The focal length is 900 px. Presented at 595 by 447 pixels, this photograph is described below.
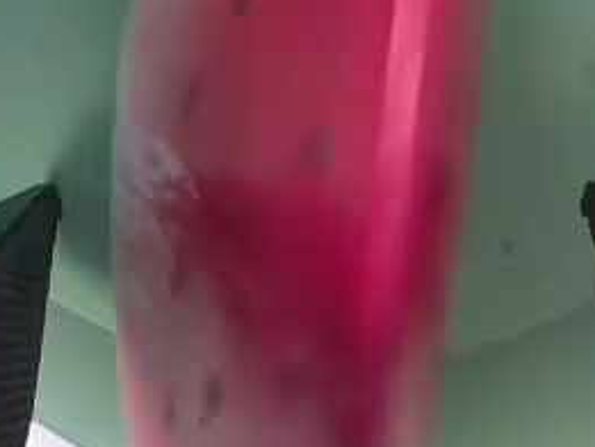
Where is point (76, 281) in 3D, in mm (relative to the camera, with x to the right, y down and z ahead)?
(-35, 9, 141)

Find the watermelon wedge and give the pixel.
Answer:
(308,117)

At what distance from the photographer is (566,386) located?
0.148 meters

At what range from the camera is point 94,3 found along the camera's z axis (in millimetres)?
124

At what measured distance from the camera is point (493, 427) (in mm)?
150

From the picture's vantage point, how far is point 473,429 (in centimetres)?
15.0

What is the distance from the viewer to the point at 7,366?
0.102m

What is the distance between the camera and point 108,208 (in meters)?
0.136

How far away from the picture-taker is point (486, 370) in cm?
14.7

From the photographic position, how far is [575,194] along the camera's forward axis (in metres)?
0.138

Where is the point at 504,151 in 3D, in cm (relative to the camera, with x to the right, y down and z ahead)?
(3.1, -1.1, 13.5)
